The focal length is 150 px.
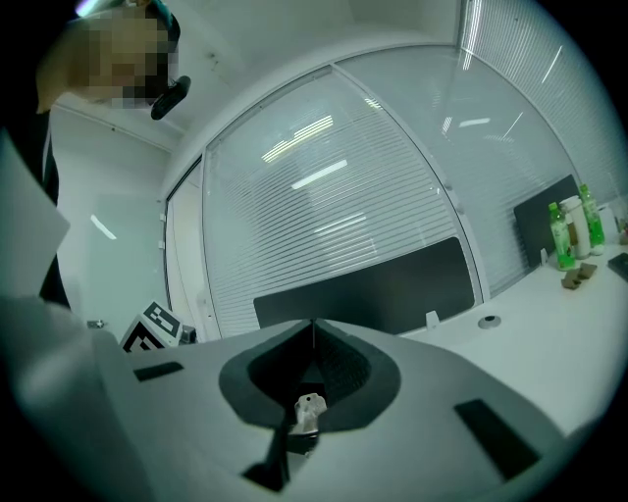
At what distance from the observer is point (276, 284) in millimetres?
604

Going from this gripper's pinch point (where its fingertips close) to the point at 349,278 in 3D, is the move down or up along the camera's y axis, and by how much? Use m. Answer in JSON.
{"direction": "down", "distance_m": 0.047}

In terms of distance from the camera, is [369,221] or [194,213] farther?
[194,213]

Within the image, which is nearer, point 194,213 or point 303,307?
point 303,307

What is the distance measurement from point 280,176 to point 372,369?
0.75 m

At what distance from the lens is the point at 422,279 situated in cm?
38.5

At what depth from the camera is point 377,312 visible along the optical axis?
426 millimetres

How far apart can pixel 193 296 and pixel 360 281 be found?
157.6 cm

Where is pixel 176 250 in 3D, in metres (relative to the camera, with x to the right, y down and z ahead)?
(-1.443, 0.023, 1.245)

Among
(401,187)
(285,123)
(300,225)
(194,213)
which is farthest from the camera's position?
(194,213)

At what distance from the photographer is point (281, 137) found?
0.70 m

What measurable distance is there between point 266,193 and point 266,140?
0.38m

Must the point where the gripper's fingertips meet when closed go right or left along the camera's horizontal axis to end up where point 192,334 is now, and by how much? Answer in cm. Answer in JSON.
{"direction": "left", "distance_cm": 17.8}

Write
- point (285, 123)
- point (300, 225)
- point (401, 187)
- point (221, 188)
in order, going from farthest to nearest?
1. point (221, 188)
2. point (285, 123)
3. point (300, 225)
4. point (401, 187)

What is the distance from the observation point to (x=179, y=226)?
127.1 centimetres

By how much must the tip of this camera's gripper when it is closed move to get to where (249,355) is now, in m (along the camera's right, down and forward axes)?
(-0.019, -0.008, -0.055)

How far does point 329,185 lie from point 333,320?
50.4 centimetres

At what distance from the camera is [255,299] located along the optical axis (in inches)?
23.62

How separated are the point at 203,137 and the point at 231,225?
125.4cm

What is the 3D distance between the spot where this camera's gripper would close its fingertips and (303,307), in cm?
44.2

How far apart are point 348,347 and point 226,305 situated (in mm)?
855

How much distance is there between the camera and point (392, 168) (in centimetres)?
47.6

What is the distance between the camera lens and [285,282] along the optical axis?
590 mm

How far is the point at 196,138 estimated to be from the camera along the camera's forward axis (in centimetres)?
118.1

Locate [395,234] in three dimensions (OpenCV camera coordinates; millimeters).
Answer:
(280, -45, 456)

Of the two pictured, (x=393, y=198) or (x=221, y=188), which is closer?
(x=393, y=198)

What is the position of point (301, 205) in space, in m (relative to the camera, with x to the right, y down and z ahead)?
(-0.044, -0.179, 0.602)
